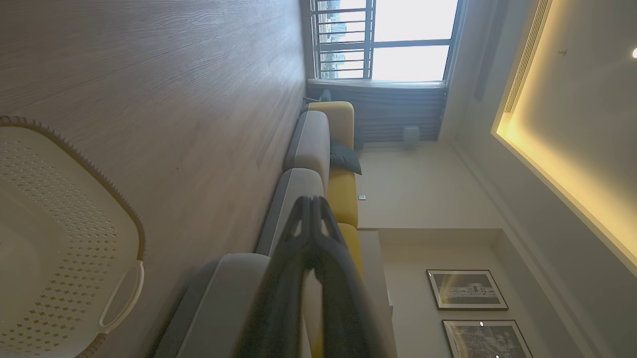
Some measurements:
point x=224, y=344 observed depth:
0.6 m
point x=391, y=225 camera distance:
2.6 m
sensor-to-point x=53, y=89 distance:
0.4 m
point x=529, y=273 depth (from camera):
2.2 m
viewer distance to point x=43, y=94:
0.4 m
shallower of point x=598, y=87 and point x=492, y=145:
point x=598, y=87
